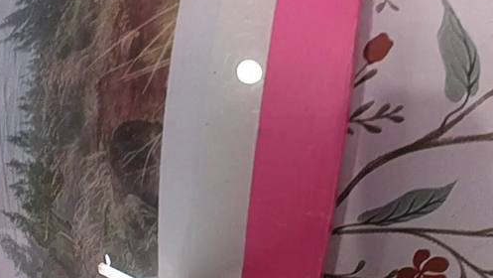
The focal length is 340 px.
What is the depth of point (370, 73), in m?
0.092
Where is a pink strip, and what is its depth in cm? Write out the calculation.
Position in the image: (309, 65)
Endpoints: (256, 153), (340, 164)
Span in the image = sqrt((340 - 256)^2 + (164 - 153)^2) = 85 px
Actual span: about 2.2 cm
Depth = focal length * actual span / span in the image = 340 * 2.2 / 85 = 8.8 cm
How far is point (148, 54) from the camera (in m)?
0.098
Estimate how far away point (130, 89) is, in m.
0.100
